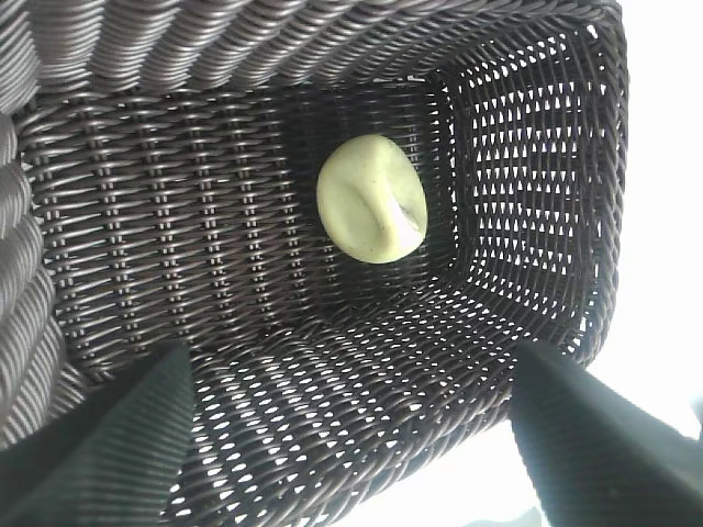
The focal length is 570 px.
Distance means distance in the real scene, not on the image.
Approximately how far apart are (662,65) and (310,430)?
39.9 centimetres

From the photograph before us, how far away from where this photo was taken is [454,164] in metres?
0.359

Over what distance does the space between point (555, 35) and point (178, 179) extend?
0.637ft

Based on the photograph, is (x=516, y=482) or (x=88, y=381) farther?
(x=516, y=482)

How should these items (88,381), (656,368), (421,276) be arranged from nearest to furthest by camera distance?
1. (88,381)
2. (421,276)
3. (656,368)

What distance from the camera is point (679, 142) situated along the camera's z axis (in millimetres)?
487

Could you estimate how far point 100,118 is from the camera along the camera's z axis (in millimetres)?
243

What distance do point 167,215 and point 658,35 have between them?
392 mm

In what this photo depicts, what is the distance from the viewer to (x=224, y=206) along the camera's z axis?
0.921ft

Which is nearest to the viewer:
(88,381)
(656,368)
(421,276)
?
(88,381)

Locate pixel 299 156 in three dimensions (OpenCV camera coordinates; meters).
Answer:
(-0.031, -0.049, 0.301)

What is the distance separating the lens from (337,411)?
256 mm

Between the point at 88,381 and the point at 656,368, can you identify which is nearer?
the point at 88,381

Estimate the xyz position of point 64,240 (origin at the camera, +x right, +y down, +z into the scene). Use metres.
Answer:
(-0.124, -0.003, 0.240)

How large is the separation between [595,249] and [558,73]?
0.090 meters

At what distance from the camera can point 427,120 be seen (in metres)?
0.346

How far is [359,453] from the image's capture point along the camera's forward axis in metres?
0.231

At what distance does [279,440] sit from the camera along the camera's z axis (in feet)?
0.789

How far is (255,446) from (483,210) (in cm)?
19.5

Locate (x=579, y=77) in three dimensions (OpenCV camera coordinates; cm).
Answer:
(10.6, -8.2, 27.3)

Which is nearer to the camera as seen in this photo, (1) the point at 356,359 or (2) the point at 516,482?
(1) the point at 356,359

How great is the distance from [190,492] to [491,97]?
0.816 feet

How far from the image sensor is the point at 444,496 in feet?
1.311
